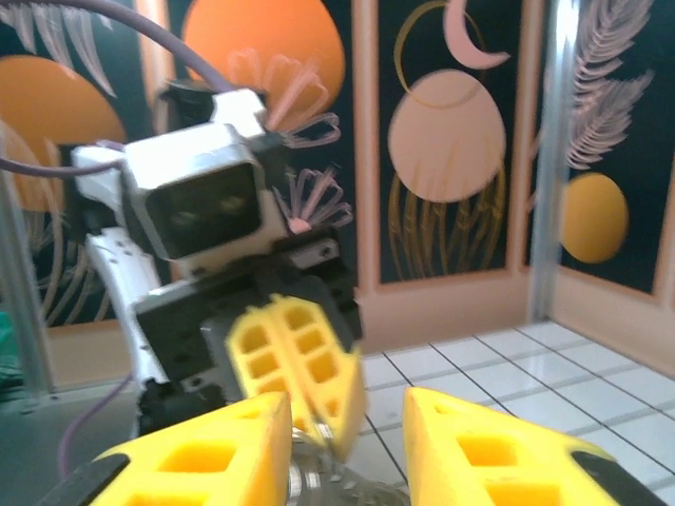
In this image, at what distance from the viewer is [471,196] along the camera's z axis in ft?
2.849

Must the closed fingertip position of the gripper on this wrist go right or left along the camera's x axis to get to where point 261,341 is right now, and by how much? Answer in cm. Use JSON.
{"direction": "left", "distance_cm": 3.2}

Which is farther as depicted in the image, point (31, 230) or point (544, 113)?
point (544, 113)

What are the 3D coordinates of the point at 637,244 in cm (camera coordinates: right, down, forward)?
(54.4, -2.4, 74.7)

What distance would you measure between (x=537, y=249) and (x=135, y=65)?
868 millimetres

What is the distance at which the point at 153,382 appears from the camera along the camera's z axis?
0.430 metres

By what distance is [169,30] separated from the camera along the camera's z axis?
64.3 centimetres

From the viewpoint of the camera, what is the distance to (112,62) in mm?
640

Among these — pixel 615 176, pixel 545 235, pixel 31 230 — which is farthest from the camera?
pixel 545 235

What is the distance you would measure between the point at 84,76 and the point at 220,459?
2.431 feet

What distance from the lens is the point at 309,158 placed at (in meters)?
0.753

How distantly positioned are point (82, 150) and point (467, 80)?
678 mm

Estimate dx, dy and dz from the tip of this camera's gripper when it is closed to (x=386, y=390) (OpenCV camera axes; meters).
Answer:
(0.078, 0.182, 0.584)

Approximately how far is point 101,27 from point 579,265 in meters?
0.974

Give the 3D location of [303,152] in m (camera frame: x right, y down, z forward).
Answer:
(-0.061, -0.188, 0.747)

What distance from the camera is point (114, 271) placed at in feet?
1.511

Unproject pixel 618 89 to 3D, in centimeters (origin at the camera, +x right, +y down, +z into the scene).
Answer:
(50.8, -30.4, 74.5)

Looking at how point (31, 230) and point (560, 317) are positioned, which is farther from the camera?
point (560, 317)

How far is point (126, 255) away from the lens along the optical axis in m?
0.468

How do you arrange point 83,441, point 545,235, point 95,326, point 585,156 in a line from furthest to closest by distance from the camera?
point 545,235
point 585,156
point 95,326
point 83,441

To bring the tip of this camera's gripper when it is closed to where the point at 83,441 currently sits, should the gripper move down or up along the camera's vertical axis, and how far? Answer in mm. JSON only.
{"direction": "down", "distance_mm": 224}

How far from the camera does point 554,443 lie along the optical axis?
6.5cm

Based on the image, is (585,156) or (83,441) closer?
(83,441)

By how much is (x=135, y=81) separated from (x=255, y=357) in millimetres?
659

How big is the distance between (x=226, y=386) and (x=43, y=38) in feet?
2.322

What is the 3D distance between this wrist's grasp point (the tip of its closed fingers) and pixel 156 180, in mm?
92

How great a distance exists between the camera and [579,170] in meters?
0.846
